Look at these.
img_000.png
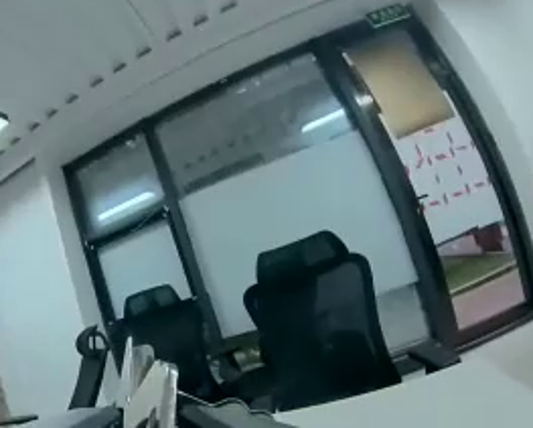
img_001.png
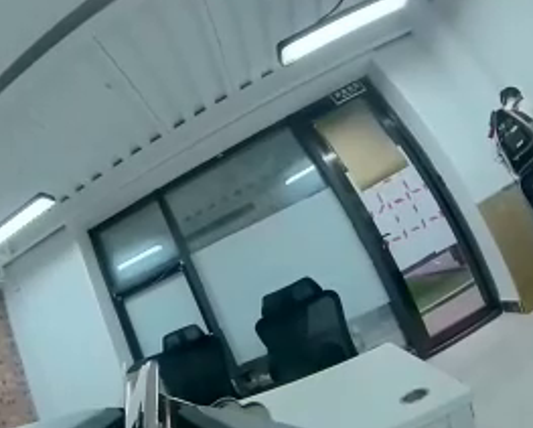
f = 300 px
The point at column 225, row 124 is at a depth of 9.4 feet.
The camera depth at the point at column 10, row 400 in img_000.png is 6.2 feet.
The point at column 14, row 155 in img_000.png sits 7.1 feet from the camera.
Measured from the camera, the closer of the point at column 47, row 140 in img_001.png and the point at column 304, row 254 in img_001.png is the point at column 47, row 140 in img_001.png.
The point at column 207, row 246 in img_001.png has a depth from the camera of 9.8 feet.
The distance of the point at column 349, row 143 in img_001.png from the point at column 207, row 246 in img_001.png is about 5.7 feet.
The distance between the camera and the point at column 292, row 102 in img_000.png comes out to 8.4 feet.
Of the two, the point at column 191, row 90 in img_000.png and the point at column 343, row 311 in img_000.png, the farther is the point at column 191, row 90 in img_000.png.
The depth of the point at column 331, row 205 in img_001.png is 10.1 feet.
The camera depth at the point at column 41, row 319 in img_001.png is 8.2 feet.
